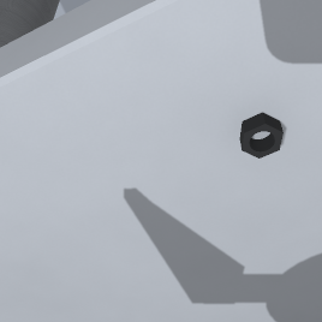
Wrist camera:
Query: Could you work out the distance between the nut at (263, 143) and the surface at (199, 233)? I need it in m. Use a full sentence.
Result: The vector from the nut at (263, 143) to the surface at (199, 233) has a length of 0.054 m.
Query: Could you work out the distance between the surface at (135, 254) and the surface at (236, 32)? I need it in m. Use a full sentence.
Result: The vector from the surface at (135, 254) to the surface at (236, 32) has a length of 0.109 m.
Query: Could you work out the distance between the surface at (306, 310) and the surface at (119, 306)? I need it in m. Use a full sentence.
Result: The vector from the surface at (306, 310) to the surface at (119, 306) has a length of 0.096 m.
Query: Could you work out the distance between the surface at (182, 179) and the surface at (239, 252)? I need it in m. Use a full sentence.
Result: The vector from the surface at (182, 179) to the surface at (239, 252) has a length of 0.052 m.
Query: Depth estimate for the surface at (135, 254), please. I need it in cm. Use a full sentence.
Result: The distance from the camera to the surface at (135, 254) is 21.9 cm.
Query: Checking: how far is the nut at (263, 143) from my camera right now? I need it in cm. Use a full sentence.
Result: The estimated depth of the nut at (263, 143) from the camera is 17.5 cm.
